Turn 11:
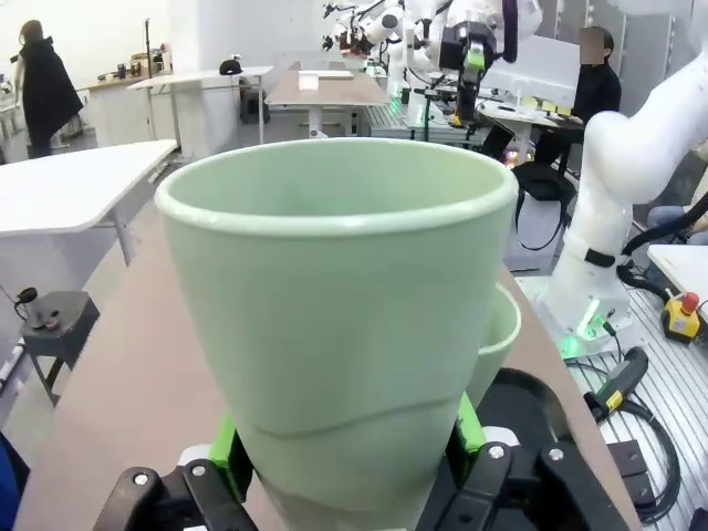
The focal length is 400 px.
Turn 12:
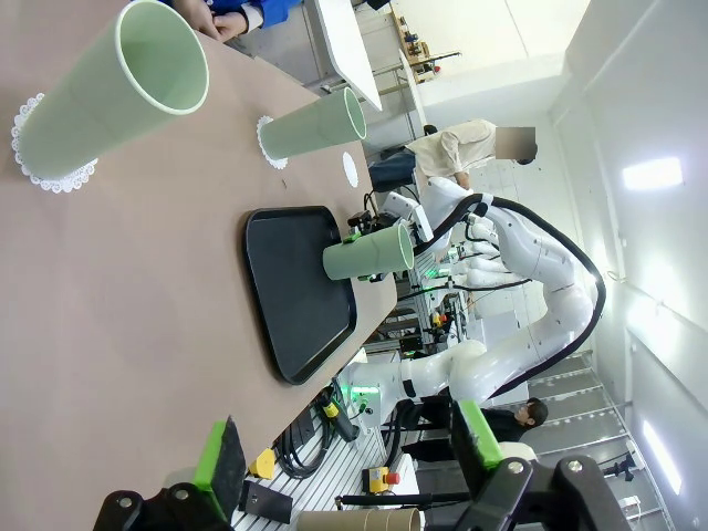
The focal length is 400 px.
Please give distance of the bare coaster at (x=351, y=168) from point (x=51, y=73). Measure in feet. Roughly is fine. 3 feet
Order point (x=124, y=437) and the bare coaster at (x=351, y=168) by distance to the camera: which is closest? point (x=124, y=437)
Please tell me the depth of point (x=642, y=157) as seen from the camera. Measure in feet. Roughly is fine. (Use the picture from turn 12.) 8 feet
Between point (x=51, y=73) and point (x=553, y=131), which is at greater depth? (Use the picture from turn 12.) point (x=553, y=131)
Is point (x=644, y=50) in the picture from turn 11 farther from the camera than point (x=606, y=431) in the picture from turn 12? no
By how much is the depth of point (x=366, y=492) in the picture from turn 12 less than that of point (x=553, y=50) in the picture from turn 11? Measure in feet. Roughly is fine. 2 feet
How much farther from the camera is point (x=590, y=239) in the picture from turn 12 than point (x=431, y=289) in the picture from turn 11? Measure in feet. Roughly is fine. 13 feet
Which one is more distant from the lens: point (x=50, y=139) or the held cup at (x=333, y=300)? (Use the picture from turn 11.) point (x=50, y=139)
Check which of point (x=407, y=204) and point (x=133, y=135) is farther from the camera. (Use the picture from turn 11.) point (x=133, y=135)
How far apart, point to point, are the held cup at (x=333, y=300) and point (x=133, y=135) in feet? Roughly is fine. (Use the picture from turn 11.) 15 feet
